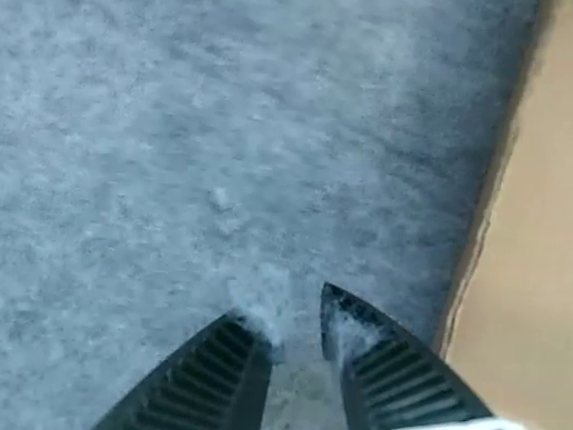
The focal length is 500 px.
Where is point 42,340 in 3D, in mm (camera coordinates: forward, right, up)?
(152, -72, -37)

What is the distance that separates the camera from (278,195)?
148 mm

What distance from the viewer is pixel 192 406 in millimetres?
93

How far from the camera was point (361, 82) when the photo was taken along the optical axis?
150 mm

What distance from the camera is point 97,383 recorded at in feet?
0.483

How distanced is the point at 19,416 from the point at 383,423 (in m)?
0.117

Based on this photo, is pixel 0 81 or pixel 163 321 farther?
pixel 0 81

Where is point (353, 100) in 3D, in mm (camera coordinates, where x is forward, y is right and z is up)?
(149, 20, 34)

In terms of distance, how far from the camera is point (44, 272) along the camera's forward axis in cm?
15.5

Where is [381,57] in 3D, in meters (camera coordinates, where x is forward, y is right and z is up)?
(0.150, 0.028, 0.047)

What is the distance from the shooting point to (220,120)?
0.507 feet

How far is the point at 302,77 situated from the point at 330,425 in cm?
10.1

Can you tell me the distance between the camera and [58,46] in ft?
0.546

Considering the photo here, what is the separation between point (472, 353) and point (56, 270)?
0.402ft

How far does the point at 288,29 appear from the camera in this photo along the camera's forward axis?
6.12 inches

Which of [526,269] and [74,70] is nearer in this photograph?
[526,269]

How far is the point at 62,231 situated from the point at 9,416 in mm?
56

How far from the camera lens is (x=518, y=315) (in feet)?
0.427

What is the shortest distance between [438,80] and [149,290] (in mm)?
105

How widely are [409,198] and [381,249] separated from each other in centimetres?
1.7

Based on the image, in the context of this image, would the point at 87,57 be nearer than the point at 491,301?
No
